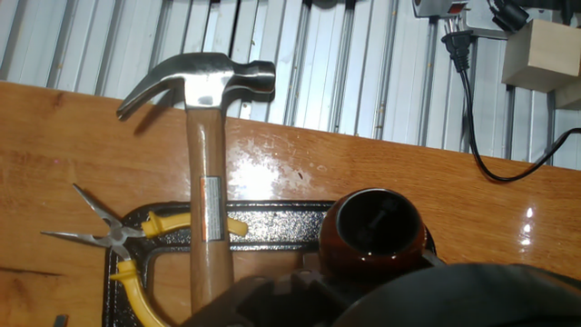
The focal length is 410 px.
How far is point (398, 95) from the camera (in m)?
0.423
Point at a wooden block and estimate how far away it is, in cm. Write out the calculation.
Pixel: (543, 48)
Opposite edges: (537, 90), (549, 21)
Size in pixels = sqrt((549 - 537)^2 + (90 - 21)^2) = 70 px
True size ≈ 6.9 cm
Depth = focal length * true size / size in pixels = 410 * 6.9 / 70 = 40.4 cm
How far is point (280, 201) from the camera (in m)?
0.386
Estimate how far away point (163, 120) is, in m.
0.393
